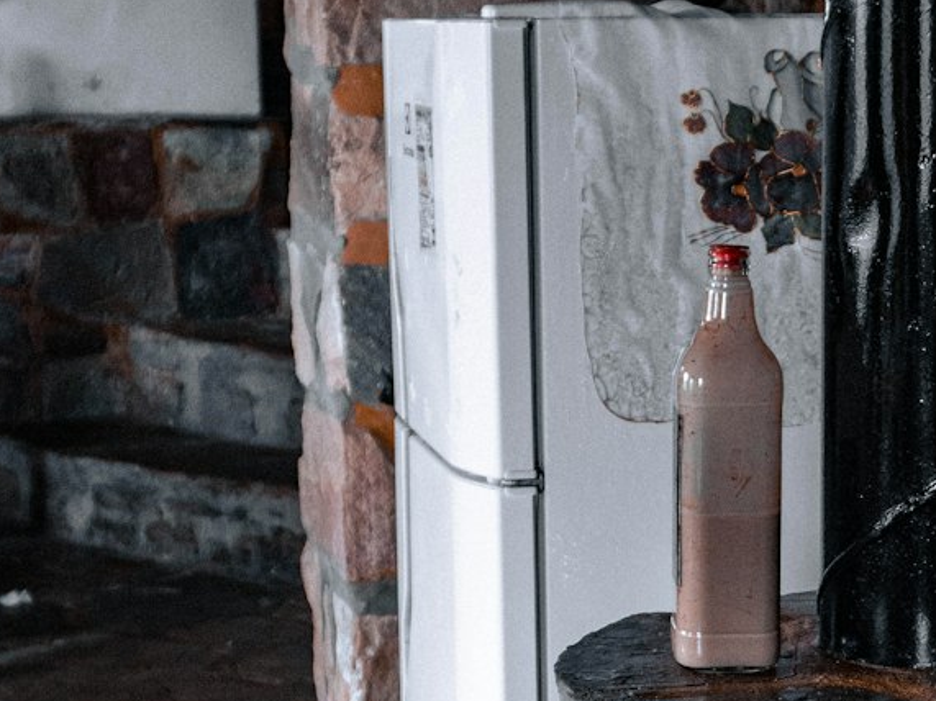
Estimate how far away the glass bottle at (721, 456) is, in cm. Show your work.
Edge pixels: (732, 243), (724, 670)
Actual span ~ 33.4 cm
Span in pixels = sqrt((732 - 724)**2 + (670 - 243)**2) = 427 px
Focal length ~ 2540 px
Depth = focal length * actual span / span in pixels = 2540 * 33.4 / 427 = 198.7 cm
